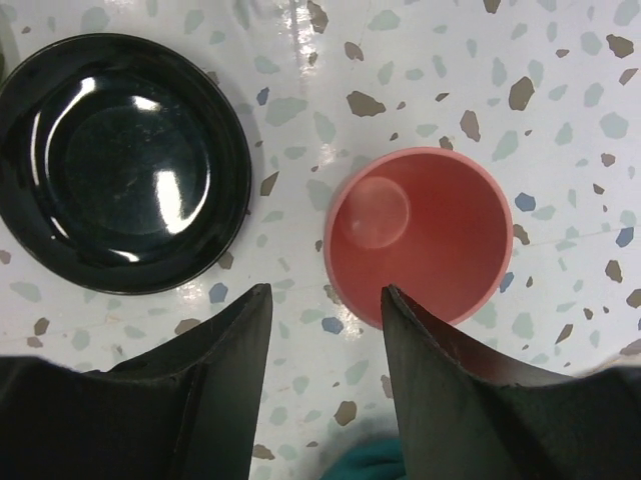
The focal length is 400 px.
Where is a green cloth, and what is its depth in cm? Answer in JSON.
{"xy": [377, 460], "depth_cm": 26.8}
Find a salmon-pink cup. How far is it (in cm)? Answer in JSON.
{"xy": [419, 224], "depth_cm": 24.8}
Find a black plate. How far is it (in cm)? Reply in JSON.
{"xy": [125, 164], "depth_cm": 24.2}
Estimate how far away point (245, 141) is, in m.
0.231
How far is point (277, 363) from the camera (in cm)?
28.1
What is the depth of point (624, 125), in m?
0.262
